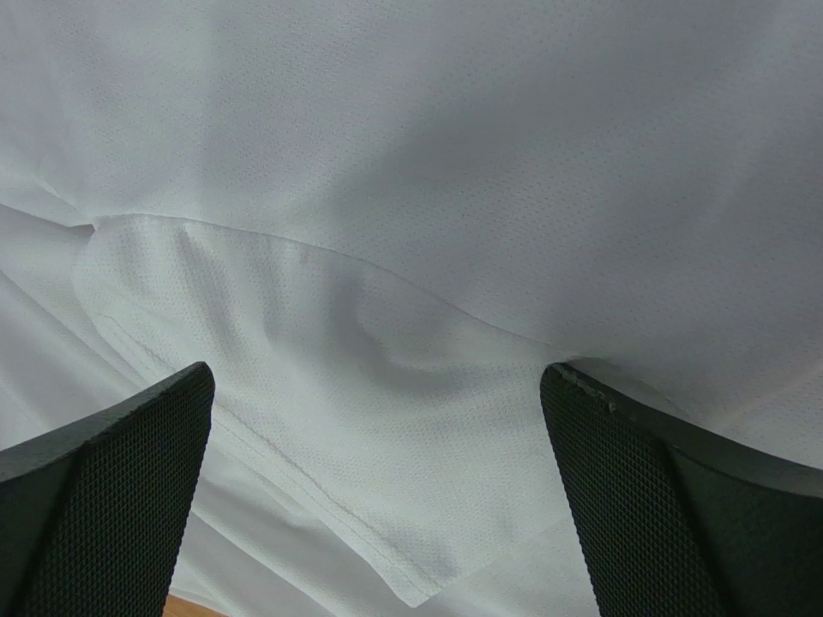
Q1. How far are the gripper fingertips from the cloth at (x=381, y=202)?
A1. 4 centimetres

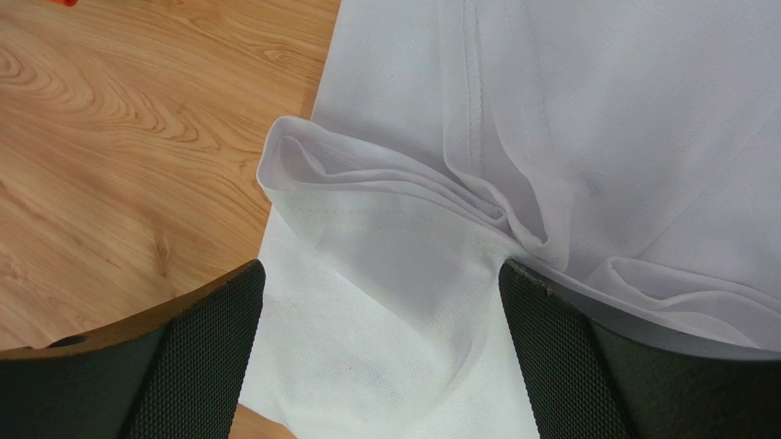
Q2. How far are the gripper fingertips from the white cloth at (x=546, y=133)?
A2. 8 centimetres

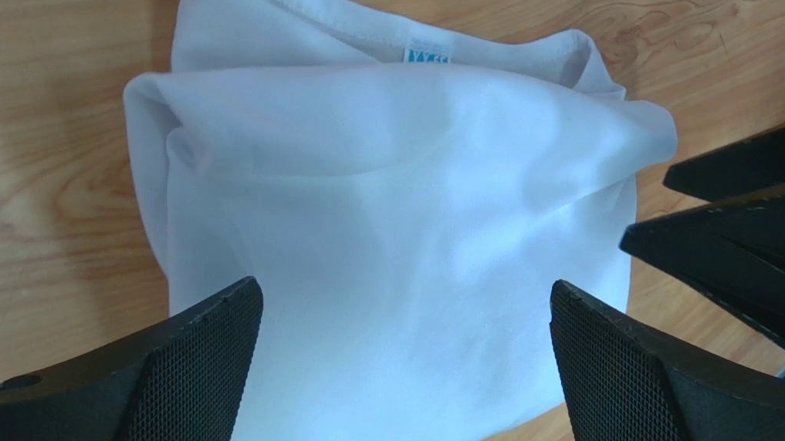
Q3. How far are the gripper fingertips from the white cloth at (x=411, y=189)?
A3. 6 centimetres

